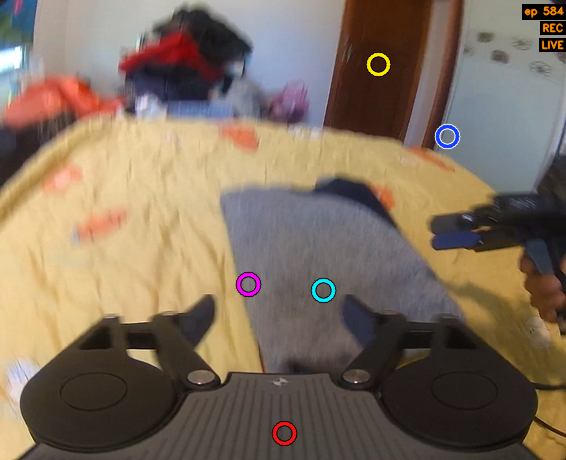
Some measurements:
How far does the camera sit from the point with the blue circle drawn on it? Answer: Its depth is about 48.8 inches.
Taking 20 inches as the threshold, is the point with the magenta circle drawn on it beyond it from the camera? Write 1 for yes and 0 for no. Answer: 0
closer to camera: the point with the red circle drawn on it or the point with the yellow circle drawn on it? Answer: The point with the red circle drawn on it is in front.
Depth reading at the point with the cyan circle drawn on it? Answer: Roughly 8.5 inches from the viewpoint.
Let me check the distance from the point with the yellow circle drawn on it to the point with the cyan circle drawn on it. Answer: Around 100.3 inches, point to point.
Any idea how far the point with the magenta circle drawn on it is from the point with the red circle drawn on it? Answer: About 7.4 inches.
